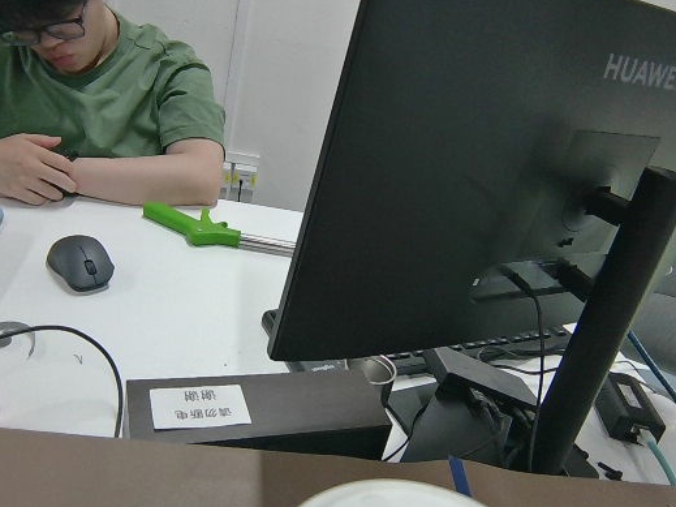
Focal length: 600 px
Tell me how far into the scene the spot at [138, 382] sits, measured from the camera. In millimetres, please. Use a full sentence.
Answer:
Looking through the camera, the spot at [138, 382] is about 523 mm away.
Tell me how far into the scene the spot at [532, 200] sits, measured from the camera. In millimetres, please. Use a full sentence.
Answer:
Looking through the camera, the spot at [532, 200] is about 497 mm away.
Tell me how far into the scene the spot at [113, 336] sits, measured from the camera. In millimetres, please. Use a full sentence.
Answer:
Looking through the camera, the spot at [113, 336] is about 674 mm away.
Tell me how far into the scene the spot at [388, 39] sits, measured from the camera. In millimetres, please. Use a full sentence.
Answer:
Looking through the camera, the spot at [388, 39] is about 362 mm away.
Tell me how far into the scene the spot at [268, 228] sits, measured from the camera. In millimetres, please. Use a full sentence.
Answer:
Looking through the camera, the spot at [268, 228] is about 1001 mm away.
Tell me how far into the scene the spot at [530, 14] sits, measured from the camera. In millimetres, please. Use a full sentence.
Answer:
Looking through the camera, the spot at [530, 14] is about 400 mm away.
